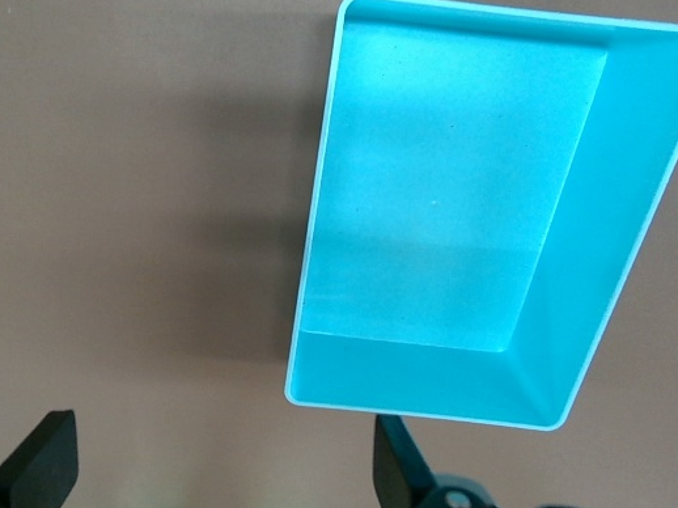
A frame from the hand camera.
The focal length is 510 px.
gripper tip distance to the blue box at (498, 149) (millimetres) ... 382
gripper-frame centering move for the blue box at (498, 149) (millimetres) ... right 220 / up 108
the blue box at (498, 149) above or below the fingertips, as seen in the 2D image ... above
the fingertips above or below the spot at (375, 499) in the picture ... above
